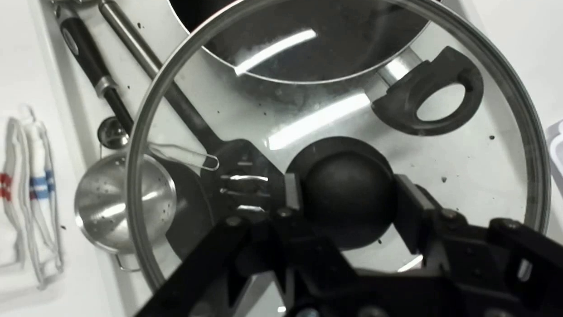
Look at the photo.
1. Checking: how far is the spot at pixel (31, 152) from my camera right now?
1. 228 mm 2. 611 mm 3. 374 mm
3
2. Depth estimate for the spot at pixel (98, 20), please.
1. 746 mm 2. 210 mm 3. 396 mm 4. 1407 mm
3
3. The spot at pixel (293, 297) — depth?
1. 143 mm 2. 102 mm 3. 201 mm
2
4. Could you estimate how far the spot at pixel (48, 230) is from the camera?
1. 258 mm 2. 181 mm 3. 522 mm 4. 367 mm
4
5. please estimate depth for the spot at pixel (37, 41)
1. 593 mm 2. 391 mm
2
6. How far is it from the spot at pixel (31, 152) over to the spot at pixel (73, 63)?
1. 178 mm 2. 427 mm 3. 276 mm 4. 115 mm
4
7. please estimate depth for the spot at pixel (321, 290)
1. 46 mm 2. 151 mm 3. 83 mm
3
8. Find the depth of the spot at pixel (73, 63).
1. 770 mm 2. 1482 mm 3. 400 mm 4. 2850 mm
3
